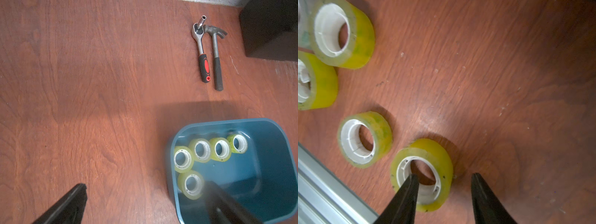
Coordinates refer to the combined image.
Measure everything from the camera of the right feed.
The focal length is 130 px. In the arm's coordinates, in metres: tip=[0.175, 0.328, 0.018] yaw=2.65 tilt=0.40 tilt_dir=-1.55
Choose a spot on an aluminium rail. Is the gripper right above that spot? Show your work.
Aluminium rail: pixel (311, 165)
Spot straight below the gripper: (448, 182)
Error right in the image ≈ -0.162 m
Error up in the image ≈ -0.015 m (measured in the arm's xy plane; from this camera angle, the point appears above the landing spot)
Image right, in the arm's axes = (cos(yaw), sin(yaw)) = (cos(2.65), sin(2.65)) = (-0.882, 0.472)
Image up, in the arm's axes = (-sin(yaw), cos(yaw)) = (-0.472, -0.882)
Move = error right × image right + error up × image up = -0.162 × (-0.882, 0.472) + (-0.015) × (-0.472, -0.882) = (0.150, -0.063) m
Target = tip + move = (0.175, 0.328) + (0.150, -0.063) = (0.325, 0.265) m
Length of the move = √(0.150² + (-0.063)²) = 0.163 m
Lined up (within 0.02 m)? 0.163 ≥ 0.02, so no
